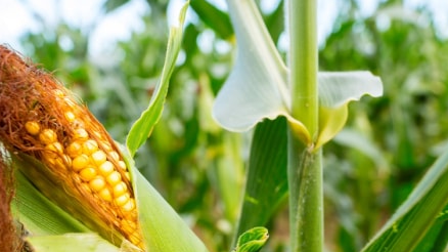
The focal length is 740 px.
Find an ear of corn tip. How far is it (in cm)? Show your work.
Pixel: (89, 167)
Opposite edges: (56, 91), (140, 245)
Span in the image = sqrt((140 - 56)^2 + (245 - 91)^2) = 175 px
Physical span ≈ 9.2 cm
Distance = focal length * physical span / span in the image = 740 * 9.2 / 175 = 38.9 cm
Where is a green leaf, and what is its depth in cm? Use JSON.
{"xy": [395, 246], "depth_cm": 36.5}
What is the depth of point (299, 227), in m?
0.431
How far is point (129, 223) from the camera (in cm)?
39.9
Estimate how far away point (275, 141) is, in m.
0.509
